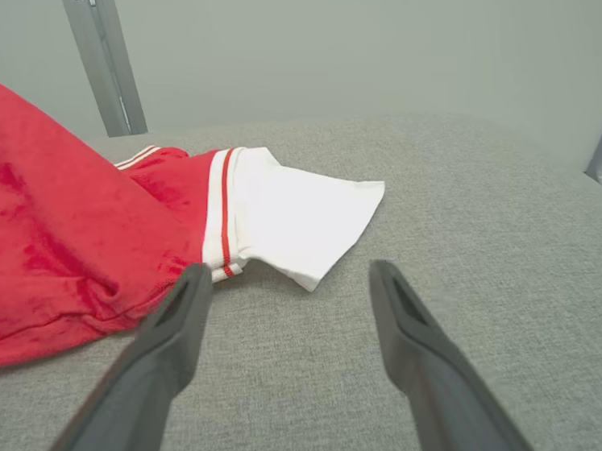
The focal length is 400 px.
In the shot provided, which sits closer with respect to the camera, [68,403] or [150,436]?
[150,436]

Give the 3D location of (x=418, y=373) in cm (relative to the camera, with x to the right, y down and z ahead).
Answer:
(2.2, 2.8, 7.6)

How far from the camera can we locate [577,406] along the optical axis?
0.176 meters

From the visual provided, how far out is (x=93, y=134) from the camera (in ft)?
2.321

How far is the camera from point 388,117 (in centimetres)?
45.2

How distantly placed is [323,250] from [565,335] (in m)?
0.131

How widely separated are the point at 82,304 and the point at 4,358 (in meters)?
0.041

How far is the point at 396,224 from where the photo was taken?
273 mm

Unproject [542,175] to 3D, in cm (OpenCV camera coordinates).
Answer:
(20.3, -4.1, 34.5)

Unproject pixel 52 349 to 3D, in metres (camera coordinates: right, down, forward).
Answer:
(-0.119, 0.060, 0.178)

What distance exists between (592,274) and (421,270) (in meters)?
0.104

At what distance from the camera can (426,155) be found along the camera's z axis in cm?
36.1

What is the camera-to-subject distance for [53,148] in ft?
0.856

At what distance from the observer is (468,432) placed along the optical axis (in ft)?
0.205

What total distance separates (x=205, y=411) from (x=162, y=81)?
25.55 inches

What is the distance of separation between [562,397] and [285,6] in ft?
2.144

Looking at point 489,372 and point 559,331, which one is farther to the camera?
point 559,331

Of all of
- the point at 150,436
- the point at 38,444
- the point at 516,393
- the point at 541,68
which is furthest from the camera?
the point at 541,68

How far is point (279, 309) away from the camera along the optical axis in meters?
0.210

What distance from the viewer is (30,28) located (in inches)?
23.42

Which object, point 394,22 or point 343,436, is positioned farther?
point 394,22

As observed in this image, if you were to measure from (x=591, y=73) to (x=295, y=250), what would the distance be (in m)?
0.867

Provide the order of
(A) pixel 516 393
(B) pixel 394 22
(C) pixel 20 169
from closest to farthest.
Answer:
1. (A) pixel 516 393
2. (C) pixel 20 169
3. (B) pixel 394 22
